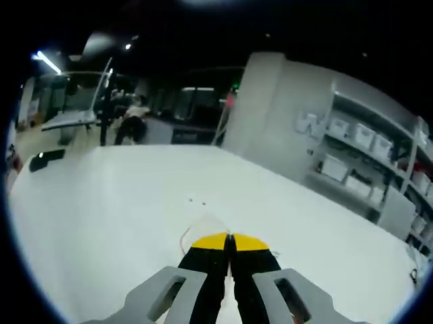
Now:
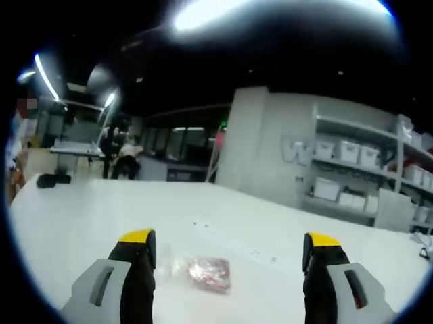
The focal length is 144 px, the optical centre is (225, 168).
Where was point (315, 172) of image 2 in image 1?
[326, 148]
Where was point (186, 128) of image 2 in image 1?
[195, 88]
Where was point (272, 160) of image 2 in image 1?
[283, 128]
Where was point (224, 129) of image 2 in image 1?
[236, 91]
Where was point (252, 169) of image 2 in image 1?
[261, 135]
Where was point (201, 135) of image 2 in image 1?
[211, 95]
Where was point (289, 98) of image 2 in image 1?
[307, 68]
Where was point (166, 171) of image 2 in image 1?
[171, 131]
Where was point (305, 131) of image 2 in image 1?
[320, 104]
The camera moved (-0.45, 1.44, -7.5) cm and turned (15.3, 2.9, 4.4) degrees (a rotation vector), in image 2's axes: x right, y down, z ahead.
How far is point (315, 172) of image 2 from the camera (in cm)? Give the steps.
In image 1: (326, 148)
Lens distortion: too large to triangulate
Depth by eye ~ 210.2 cm
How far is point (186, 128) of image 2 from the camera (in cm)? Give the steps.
In image 1: (195, 88)
Lens distortion: too large to triangulate
Depth by eye ~ 363.4 cm
